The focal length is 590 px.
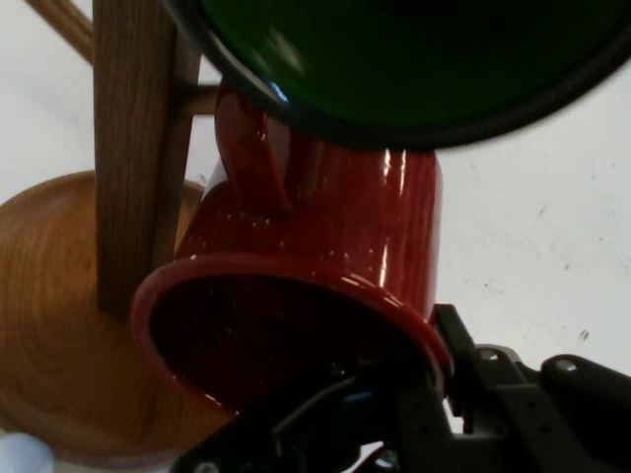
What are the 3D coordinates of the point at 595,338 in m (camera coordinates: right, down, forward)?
(0.162, 0.060, 0.350)

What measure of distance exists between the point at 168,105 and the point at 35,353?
13.2 cm

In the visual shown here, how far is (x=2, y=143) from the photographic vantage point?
0.32 metres

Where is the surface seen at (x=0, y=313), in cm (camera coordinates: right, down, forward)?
(-12.6, 3.1, 24.0)

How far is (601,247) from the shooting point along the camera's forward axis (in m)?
0.40

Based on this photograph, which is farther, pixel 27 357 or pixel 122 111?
pixel 27 357

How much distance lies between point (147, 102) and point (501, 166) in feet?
1.04

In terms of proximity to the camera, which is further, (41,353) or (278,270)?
(41,353)

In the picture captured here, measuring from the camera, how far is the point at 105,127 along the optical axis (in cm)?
17.4

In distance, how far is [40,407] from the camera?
0.23 m

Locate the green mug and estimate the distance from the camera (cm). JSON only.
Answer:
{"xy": [414, 60], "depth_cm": 11.3}

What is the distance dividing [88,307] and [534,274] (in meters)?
0.26

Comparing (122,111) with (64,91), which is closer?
(122,111)

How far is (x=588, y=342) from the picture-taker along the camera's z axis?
347mm

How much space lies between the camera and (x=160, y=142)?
17.1 centimetres

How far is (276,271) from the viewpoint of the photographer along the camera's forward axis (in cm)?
13.3

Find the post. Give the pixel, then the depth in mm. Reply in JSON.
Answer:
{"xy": [133, 149], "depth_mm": 176}

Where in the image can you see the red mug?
(325, 237)

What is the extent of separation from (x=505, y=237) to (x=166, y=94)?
10.91 inches

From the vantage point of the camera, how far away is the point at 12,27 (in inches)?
14.78
